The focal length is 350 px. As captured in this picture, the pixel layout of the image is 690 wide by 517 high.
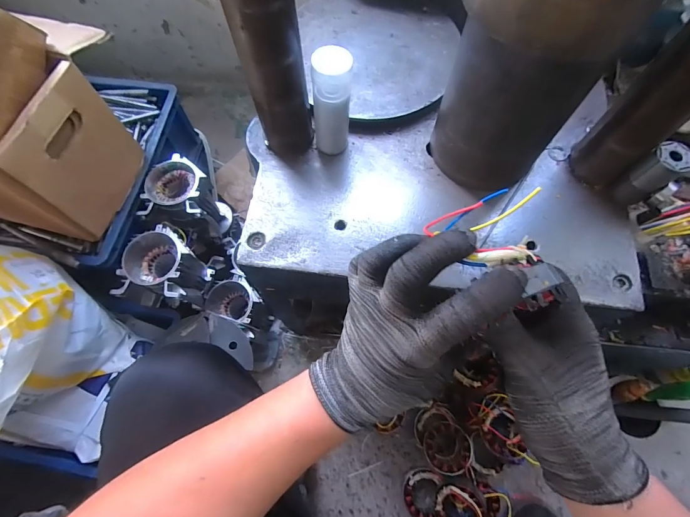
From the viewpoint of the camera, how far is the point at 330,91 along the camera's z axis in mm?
390

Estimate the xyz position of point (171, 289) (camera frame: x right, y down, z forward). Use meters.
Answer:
(-0.294, 0.052, 0.594)

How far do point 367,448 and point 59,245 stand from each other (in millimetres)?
685

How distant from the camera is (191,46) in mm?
1004

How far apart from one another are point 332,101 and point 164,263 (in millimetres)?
455

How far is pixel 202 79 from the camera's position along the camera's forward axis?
1.064m

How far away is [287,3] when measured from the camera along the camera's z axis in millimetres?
317

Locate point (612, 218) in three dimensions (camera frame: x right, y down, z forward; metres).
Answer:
(0.321, -0.048, 0.420)

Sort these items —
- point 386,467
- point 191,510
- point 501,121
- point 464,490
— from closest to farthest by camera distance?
point 191,510 → point 501,121 → point 464,490 → point 386,467

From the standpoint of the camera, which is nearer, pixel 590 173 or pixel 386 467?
pixel 590 173

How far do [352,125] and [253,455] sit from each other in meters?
0.398

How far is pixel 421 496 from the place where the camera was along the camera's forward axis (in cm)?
70.0

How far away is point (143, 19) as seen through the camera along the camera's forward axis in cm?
97.6

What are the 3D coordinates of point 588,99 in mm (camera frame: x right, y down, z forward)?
(342, -223, 494)

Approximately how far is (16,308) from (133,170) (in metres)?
0.299

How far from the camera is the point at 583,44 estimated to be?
0.257m

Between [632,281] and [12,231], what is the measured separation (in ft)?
3.013

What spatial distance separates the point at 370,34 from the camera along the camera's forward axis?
0.515m

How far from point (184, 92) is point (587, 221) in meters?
1.157

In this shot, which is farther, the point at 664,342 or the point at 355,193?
the point at 664,342

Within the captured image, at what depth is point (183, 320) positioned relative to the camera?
0.671 m

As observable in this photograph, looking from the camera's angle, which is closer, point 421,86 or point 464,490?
point 421,86

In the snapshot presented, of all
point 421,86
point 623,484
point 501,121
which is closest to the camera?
point 623,484
